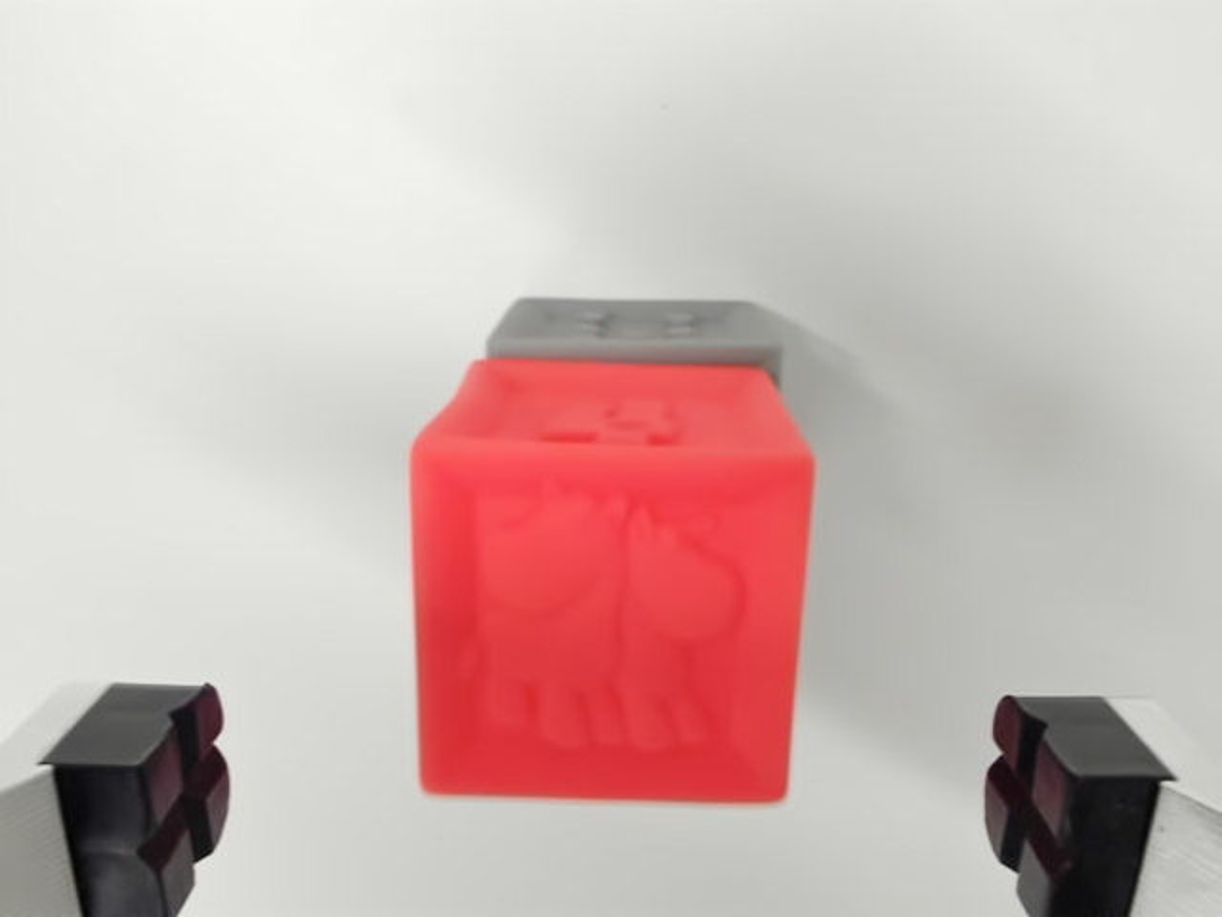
Q: How far away from the viewer does the red cube located at 613,514 sit?
A. 0.894 m
B. 0.250 m
C. 0.132 m
D. 0.473 m
A: C.
Q: narrower than 0.03 m, the red cube located at 613,514?
A. Yes
B. No
A: B.
Q: Along the viewing direction, how far away is the grey cube located at 569,319?
A. 0.120 m
B. 0.204 m
A: B.
